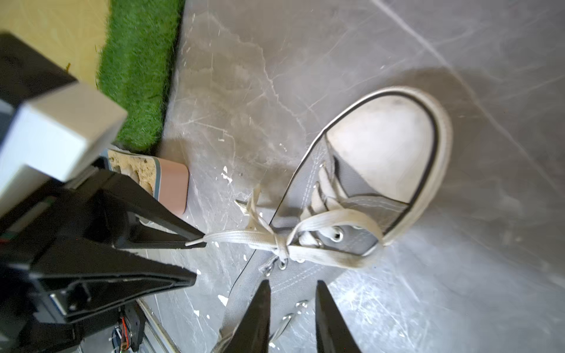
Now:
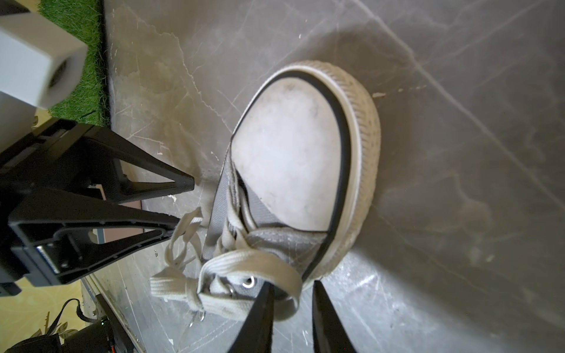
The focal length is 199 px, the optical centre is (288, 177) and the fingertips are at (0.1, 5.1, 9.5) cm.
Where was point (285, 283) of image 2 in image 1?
[377, 235]
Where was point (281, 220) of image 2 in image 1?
[376, 191]
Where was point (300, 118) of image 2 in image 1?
[404, 123]
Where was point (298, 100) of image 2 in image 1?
[404, 111]
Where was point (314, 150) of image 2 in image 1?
[413, 145]
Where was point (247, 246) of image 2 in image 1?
[344, 208]
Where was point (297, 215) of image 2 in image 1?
[391, 188]
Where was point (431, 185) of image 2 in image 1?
[478, 184]
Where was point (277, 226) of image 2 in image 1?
[372, 195]
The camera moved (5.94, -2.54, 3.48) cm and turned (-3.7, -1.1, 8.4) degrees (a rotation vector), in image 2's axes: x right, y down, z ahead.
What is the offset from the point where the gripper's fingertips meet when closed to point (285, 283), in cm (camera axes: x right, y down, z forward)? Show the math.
In image 1: (377, 235)
Lens distortion: small
With the camera's turn undone = (377, 235) rotated by (3.7, 1.1, -8.4) degrees = (387, 208)
Disparity in x = 387 - 285 = 102 px
Pixels from centre = 387 - 288 = 99 px
Depth = (focal length * move right - pixels from centre * move ahead) / disparity = (199 * 5.94 - 99 * 3.48) / 102 = (1182.06 - 344.52) / 102 = 837.54 / 102 = 8.2 cm
Right of the camera ~ -0.1 cm
Down from the camera ~ 4.1 cm
From the fingertips = (right, down, depth) - fingertips = (-0.1, 4.1, 8.2) - (0.1, 5.1, 9.5) = (-0.2, -1.0, -1.3) cm
Would the fingertips close on that exact spot? maybe
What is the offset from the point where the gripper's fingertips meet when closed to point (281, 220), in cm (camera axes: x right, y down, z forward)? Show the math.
In image 1: (376, 191)
Lens distortion: small
With the camera's turn undone = (376, 191) rotated by (3.7, 1.1, -8.4) degrees = (381, 165)
Disparity in x = 381 - 281 = 100 px
Pixels from centre = 381 - 288 = 93 px
Depth = (focal length * move right - pixels from centre * move ahead) / disparity = (199 * 5.94 - 93 * 3.48) / 100 = (1182.06 - 323.64) / 100 = 858.42 / 100 = 8.6 cm
Right of the camera ~ -0.3 cm
Down from the camera ~ 1.7 cm
From the fingertips = (right, down, depth) - fingertips = (-0.3, 1.7, 8.6) - (0.1, 5.1, 9.5) = (-0.4, -3.4, -0.9) cm
Would the fingertips close on that exact spot? no
